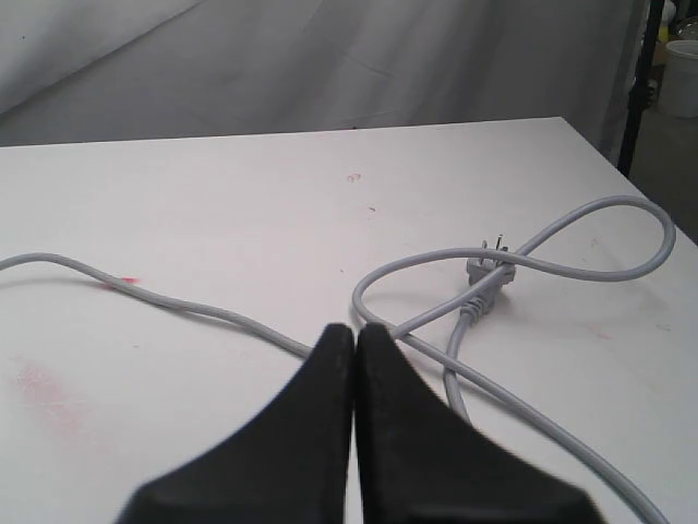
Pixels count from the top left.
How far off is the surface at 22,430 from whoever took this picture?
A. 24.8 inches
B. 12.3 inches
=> B.
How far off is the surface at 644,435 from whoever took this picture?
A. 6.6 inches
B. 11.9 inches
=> B.
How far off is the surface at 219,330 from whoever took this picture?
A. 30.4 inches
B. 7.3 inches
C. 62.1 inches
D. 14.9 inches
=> D.
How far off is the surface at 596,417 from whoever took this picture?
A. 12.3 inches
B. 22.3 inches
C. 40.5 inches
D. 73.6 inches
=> A.
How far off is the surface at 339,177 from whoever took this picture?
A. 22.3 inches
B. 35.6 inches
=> A.
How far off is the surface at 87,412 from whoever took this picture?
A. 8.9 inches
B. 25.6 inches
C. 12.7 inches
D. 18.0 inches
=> C.
